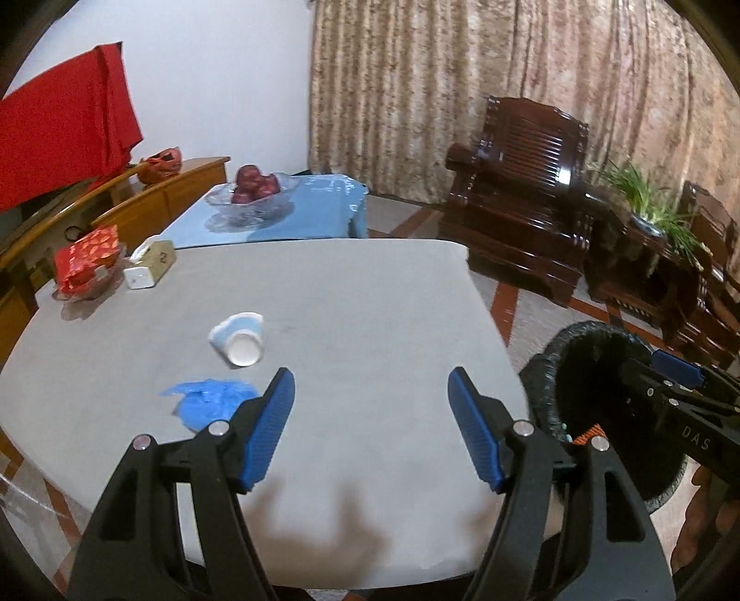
Camera-to-point at [509, 332] range?
About 1.113 meters from the camera.

Give the range difference of the point at [317, 136] relative to the point at [535, 334].
Estimated 1.171 meters.

Calculate the distance from the point at [317, 136] to the point at [447, 467].
Roughly 2.707 meters in a straight line.

